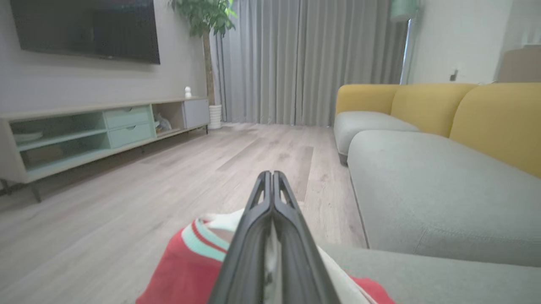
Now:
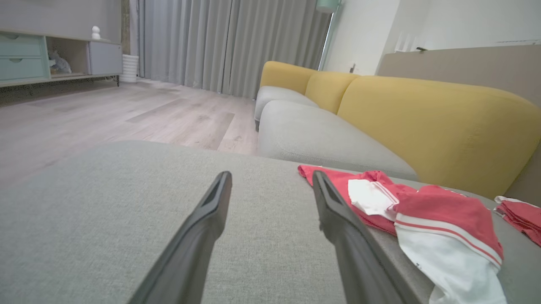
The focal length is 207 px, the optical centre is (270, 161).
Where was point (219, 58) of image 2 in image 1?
[290, 92]
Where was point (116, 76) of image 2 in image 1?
[205, 125]
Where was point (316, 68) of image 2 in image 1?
[397, 82]
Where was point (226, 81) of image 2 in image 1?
[299, 112]
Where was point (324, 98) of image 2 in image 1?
[425, 119]
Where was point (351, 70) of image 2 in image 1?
[453, 77]
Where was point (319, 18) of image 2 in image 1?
[394, 28]
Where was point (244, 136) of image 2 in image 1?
[330, 174]
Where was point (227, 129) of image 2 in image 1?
[310, 168]
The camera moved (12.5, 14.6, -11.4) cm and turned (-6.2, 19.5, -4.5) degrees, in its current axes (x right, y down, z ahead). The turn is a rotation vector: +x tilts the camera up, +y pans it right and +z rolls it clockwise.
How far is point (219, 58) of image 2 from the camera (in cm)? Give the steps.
In image 1: (290, 92)
Lens distortion: small
Without the rotation = (290, 92) rotated by (6.2, -19.5, 4.5) degrees = (225, 63)
Disparity in x = 225 − 219 = 6 px, too small to triangulate
Depth ≈ 331.2 cm
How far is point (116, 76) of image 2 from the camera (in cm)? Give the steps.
In image 1: (205, 125)
Lens distortion: small
Without the rotation = (205, 125) rotated by (6.2, -19.5, 4.5) degrees = (116, 82)
Disparity in y = 82 − 76 = 6 px, too small to triangulate
Depth ≈ 240.4 cm
